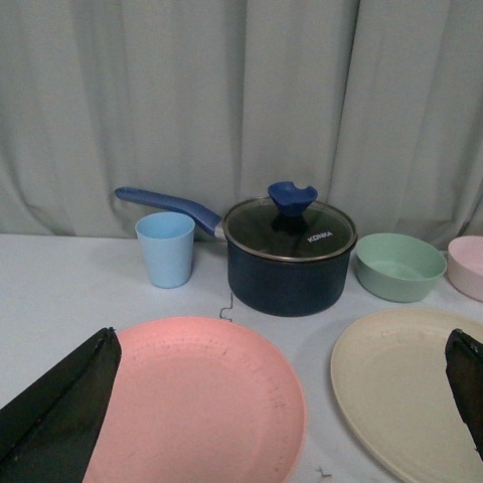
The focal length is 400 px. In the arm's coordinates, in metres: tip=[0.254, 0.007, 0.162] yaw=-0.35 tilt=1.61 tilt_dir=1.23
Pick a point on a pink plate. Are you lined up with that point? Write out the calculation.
Pink plate: at (207, 407)
Spot straight below the gripper: below the picture
Gap right in the picture ≈ -0.029 m
Gap up in the picture ≈ 0.190 m
Picture right, in the arm's axes = (cos(yaw), sin(yaw)) = (cos(-0.35), sin(-0.35)) = (0.939, -0.343)
Picture up, in the arm's axes = (-sin(yaw), cos(yaw)) = (0.343, 0.939)
Move = gap right × picture right + gap up × picture up = -0.029 × (0.939, -0.343) + 0.190 × (0.343, 0.939) = (0.038, 0.188) m
New position = tip + move = (0.254, 0.007) + (0.038, 0.188) = (0.292, 0.195) m
Length of the move = √(0.038² + 0.188²) = 0.192 m
Lined up (within 0.02 m)? 0.192 ≥ 0.02, so no
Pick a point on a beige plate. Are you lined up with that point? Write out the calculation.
Beige plate: at (392, 391)
Spot straight below the gripper: below the picture
Gap right in the picture ≈ 0.153 m
Gap up in the picture ≈ 0.204 m
Picture right, in the arm's axes = (cos(yaw), sin(yaw)) = (cos(-0.35), sin(-0.35)) = (0.939, -0.343)
Picture up, in the arm's axes = (-sin(yaw), cos(yaw)) = (0.343, 0.939)
Move = gap right × picture right + gap up × picture up = 0.153 × (0.939, -0.343) + 0.204 × (0.343, 0.939) = (0.214, 0.139) m
New position = tip + move = (0.254, 0.007) + (0.214, 0.139) = (0.468, 0.146) m
Length of the move = √(0.214² + 0.139²) = 0.255 m
Lined up (within 0.02 m)? 0.255 ≥ 0.02, so no
